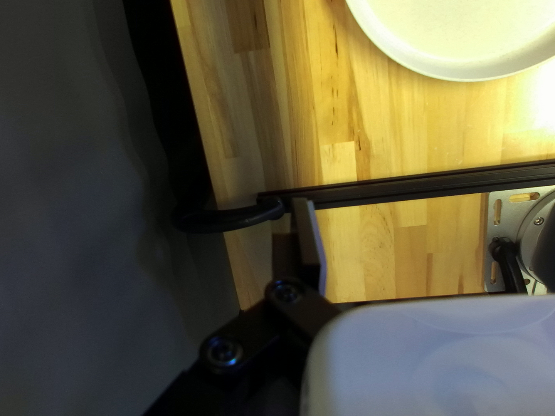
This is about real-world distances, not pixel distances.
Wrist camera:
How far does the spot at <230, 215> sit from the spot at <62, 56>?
Roughly 21.6 cm.

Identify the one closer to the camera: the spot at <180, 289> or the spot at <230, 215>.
The spot at <230, 215> is in front.

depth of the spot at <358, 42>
I'd say 37.5 cm.

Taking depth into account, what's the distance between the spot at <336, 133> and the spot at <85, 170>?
~24.8 cm

